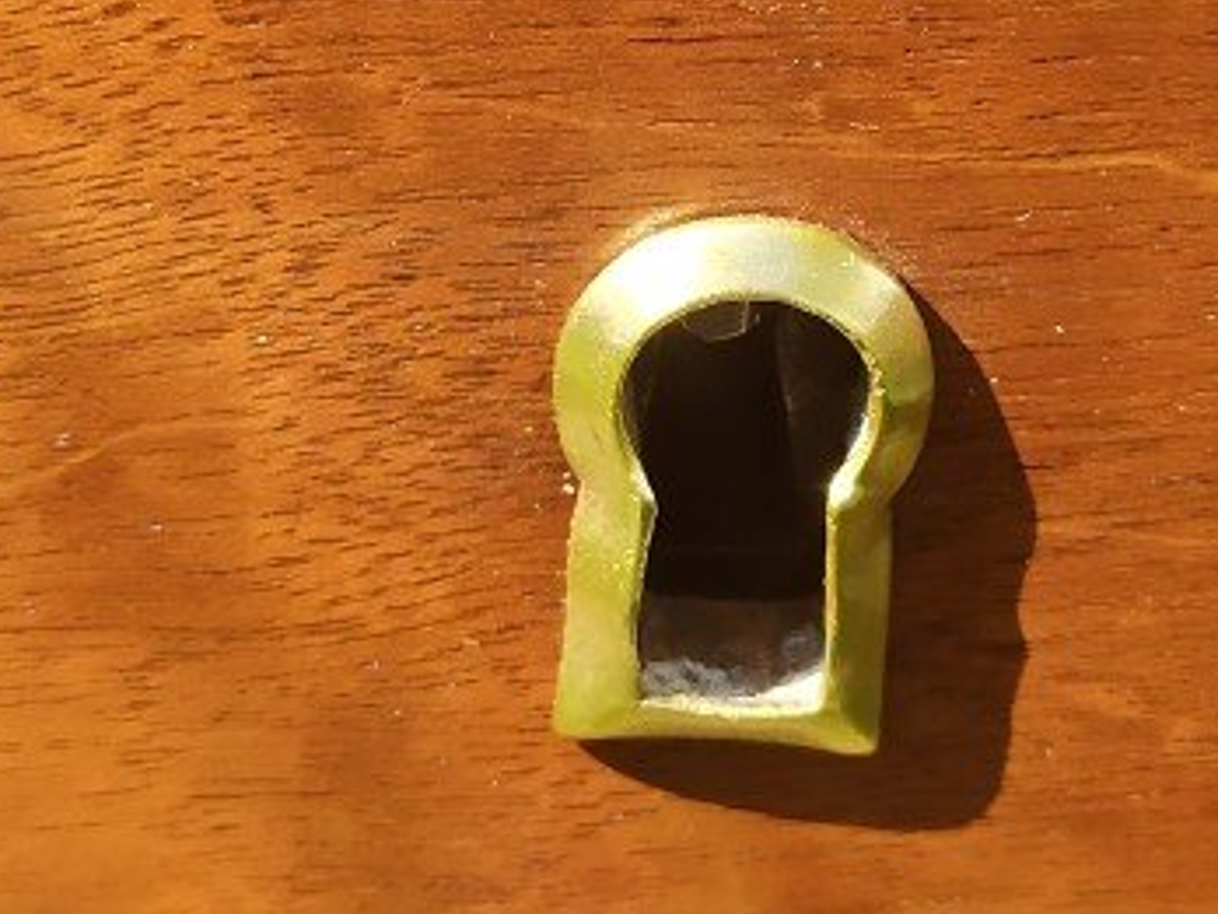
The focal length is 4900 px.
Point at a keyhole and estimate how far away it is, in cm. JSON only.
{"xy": [740, 495], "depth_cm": 21.8}
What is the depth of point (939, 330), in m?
0.19
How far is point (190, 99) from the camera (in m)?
0.18
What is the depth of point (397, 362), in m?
0.19
